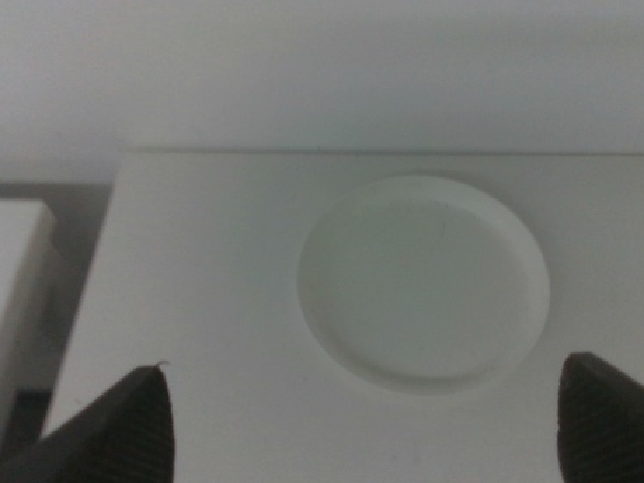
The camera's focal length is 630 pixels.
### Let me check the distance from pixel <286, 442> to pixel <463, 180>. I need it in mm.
approximately 269 millimetres

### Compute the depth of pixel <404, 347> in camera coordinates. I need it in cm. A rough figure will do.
approximately 47 centimetres

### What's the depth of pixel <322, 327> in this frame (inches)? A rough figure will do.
approximately 19 inches

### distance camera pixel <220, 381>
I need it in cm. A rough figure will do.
approximately 47 centimetres

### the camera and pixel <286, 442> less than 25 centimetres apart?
nope

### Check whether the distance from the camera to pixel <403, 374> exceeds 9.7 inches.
yep

